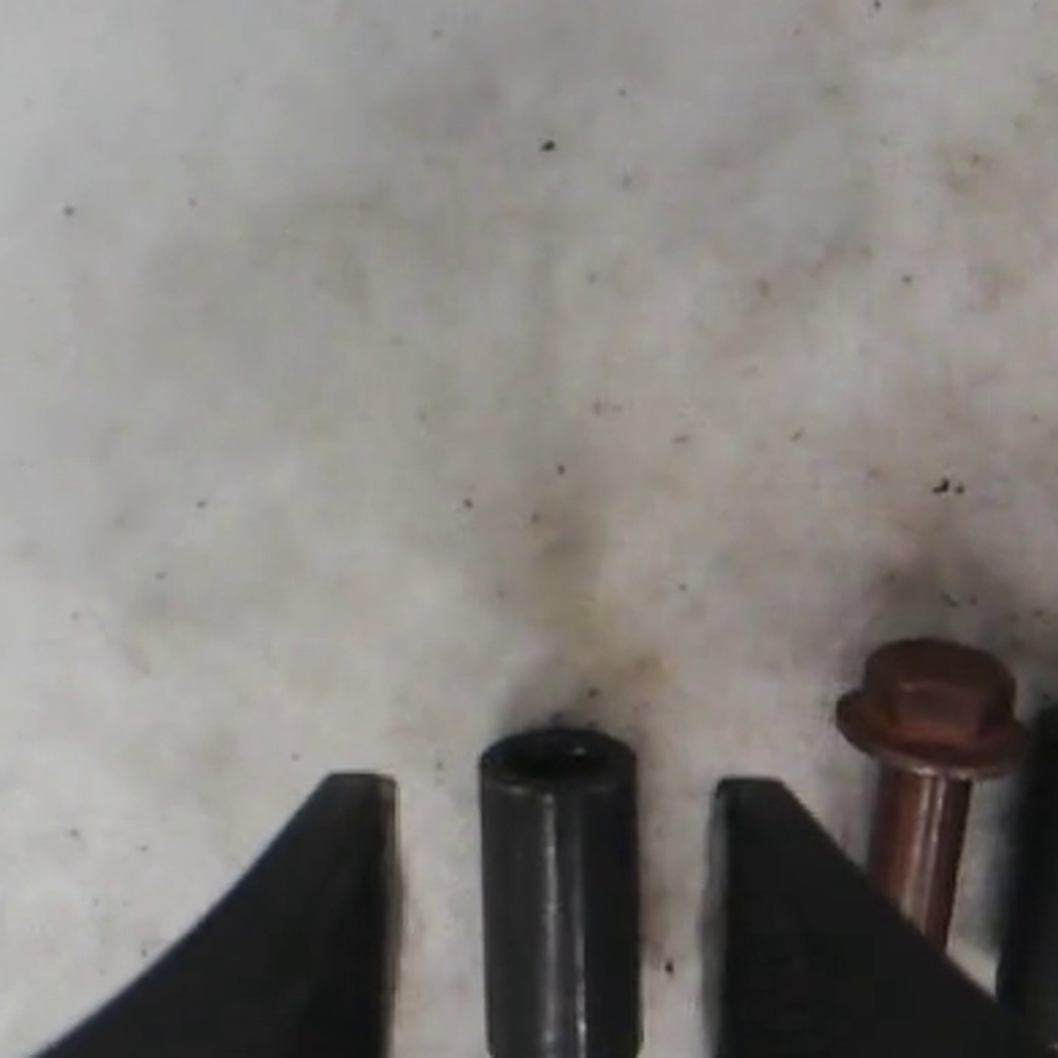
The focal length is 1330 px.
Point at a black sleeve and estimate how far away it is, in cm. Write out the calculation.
Location: (561, 902)
Endpoints: (482, 908), (639, 904)
Size in pixels = sqrt((639 - 482)^2 + (908 - 904)^2) = 157 px
Real size ≈ 1.7 cm
Depth = focal length * real size / size in pixels = 1330 * 1.7 / 157 = 14.4 cm
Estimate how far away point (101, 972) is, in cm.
15.8
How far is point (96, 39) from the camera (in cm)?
13.9
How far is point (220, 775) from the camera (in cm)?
15.5
